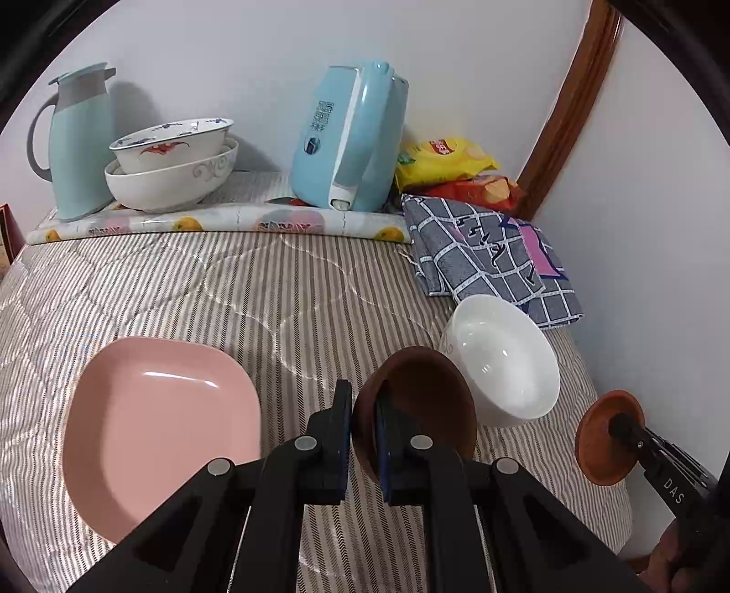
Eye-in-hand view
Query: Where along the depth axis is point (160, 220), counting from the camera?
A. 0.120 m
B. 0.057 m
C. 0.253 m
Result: C. 0.253 m
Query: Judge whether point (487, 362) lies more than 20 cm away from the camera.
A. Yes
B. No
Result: A. Yes
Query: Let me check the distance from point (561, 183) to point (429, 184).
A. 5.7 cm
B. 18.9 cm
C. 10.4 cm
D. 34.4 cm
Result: D. 34.4 cm
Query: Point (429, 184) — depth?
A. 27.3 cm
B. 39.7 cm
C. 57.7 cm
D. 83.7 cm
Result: B. 39.7 cm
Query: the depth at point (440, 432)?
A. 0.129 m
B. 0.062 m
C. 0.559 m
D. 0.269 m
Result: A. 0.129 m
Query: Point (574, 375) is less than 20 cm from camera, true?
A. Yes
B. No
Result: B. No
